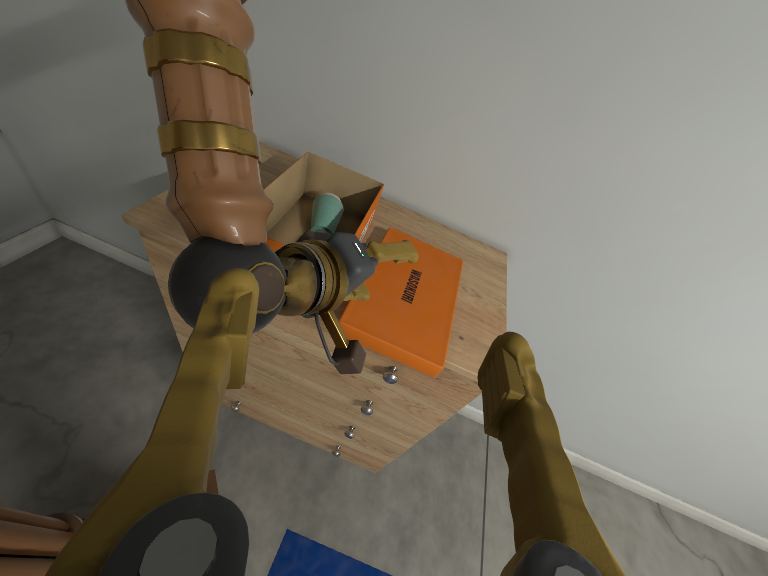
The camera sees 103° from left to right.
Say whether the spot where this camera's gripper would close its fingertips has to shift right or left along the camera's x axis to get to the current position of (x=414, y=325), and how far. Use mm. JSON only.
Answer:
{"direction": "right", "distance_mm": 60}

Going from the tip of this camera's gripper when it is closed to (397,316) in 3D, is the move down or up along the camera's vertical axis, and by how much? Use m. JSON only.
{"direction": "down", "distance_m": 0.035}

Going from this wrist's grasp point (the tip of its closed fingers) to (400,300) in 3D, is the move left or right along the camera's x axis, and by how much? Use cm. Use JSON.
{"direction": "right", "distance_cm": 3.5}

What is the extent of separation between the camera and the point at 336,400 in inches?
34.04

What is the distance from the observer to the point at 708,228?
2.319ft

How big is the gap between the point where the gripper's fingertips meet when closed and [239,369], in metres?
0.058

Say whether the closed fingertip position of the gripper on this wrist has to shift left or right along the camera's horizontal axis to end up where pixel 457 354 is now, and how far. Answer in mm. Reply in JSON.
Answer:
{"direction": "right", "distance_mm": 147}

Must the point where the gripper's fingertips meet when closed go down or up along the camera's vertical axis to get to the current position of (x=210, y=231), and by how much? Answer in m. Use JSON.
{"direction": "up", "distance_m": 0.052}

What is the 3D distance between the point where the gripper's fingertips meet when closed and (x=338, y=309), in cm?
45.3

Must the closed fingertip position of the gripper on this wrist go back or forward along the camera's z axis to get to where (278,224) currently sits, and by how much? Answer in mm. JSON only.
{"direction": "forward", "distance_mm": 542}

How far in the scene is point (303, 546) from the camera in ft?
3.476

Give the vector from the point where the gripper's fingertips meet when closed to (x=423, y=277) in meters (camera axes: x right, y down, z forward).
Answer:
(0.089, -0.041, 0.524)

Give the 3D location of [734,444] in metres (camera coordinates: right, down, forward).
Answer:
(1.323, 0.591, 1.148)

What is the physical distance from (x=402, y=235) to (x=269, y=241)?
1.118ft

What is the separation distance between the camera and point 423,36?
629 millimetres

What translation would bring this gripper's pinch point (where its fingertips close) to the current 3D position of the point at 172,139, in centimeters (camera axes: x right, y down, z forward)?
(-11.4, -10.0, 3.3)

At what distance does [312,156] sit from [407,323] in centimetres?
44.6

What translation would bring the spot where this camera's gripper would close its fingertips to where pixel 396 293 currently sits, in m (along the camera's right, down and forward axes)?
(0.028, -0.007, 0.469)

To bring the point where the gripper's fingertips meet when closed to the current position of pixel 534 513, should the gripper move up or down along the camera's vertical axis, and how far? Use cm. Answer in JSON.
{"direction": "down", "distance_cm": 3.5}
